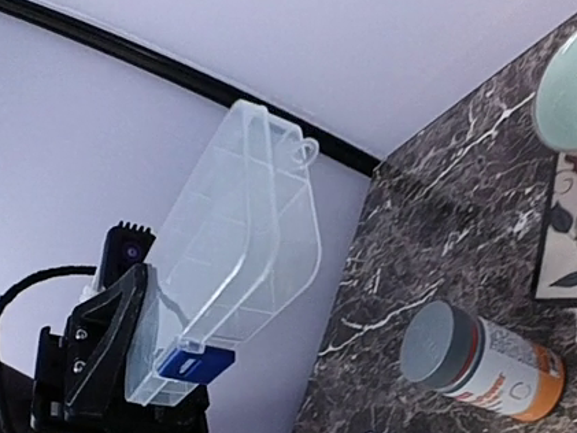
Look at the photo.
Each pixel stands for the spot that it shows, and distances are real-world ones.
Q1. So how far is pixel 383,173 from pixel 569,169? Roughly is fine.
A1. ~46 cm

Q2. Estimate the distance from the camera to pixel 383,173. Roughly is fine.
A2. ~78 cm

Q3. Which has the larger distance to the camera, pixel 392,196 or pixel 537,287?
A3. pixel 392,196

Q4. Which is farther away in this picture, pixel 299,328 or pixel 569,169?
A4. pixel 299,328

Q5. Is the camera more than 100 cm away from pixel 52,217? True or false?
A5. false

